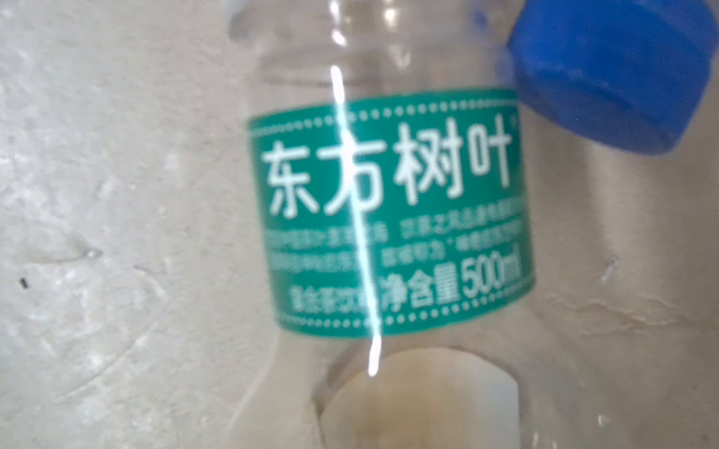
1. Checking: how far is the spot at pixel (457, 103) from my camera right now? Answer in centimetres.
6.8 cm
2. How do the spot at pixel (49, 301) and the spot at pixel (305, 198) compare, which is closer to the camera?
the spot at pixel (305, 198)
3. Which one is closer up, the spot at pixel (394, 167) or the spot at pixel (124, 37)?
the spot at pixel (394, 167)
4. Okay, the spot at pixel (661, 399) versus the spot at pixel (654, 72): which one's closer to the camera?
the spot at pixel (654, 72)
5. What is the Euclidean distance between the spot at pixel (394, 167) and the spot at pixel (457, 103)? Answer in centimetres.
1.1 cm
6. Quick check: how far is the spot at pixel (49, 301) from the spot at pixel (661, 399)? Answer in centimetres.
13.9 cm
